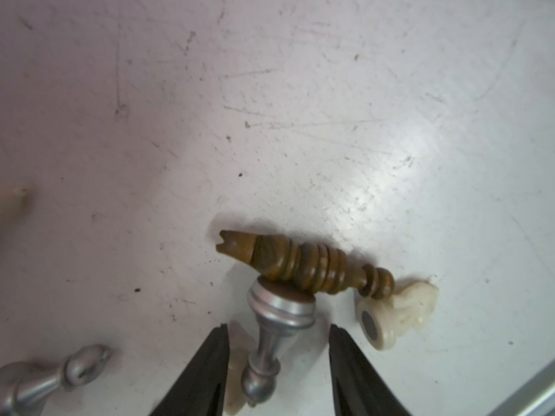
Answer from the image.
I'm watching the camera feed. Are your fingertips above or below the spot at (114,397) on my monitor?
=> Above.
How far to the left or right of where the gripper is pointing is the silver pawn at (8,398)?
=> 9.9 cm to the left.
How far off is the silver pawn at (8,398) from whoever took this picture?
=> 8.7 cm.
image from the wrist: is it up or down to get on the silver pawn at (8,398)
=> Down.
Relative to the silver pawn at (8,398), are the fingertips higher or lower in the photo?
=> Higher.
